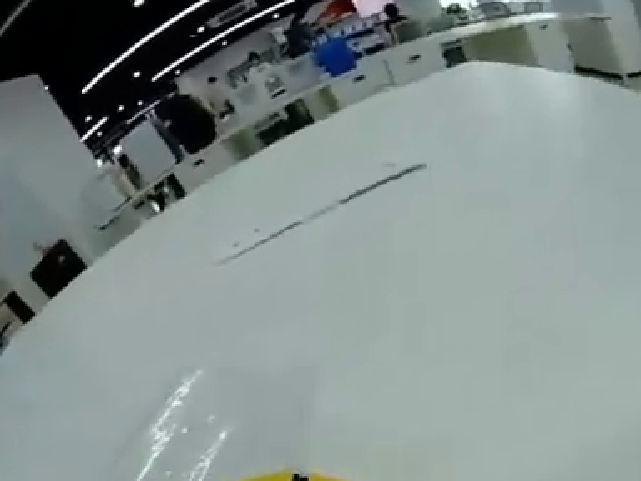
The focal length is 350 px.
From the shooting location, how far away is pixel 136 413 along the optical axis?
0.277 meters

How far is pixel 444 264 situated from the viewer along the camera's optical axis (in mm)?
260

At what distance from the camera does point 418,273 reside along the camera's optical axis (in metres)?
0.267

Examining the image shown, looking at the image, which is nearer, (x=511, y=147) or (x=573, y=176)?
(x=573, y=176)

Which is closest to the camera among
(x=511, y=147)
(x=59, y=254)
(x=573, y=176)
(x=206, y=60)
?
(x=573, y=176)

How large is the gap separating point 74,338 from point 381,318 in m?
0.626

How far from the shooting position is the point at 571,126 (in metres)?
0.352

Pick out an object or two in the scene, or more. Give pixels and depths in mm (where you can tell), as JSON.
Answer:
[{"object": "clear plastic zip bag", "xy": [174, 451]}, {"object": "white table", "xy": [563, 259], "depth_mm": 205}]

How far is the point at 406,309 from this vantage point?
24.0cm

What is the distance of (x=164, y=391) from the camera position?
28.6 centimetres

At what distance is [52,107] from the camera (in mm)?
1979

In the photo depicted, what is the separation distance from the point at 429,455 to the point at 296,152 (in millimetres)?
711

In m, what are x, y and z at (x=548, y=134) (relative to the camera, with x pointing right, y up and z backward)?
(0.279, 0.143, -0.358)

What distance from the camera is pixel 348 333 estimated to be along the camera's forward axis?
24.7 centimetres

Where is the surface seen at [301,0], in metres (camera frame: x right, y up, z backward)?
(-0.211, 3.688, -4.468)

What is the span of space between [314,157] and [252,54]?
15.097 ft

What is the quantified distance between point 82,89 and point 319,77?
12.014 feet

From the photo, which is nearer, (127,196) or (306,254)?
(306,254)
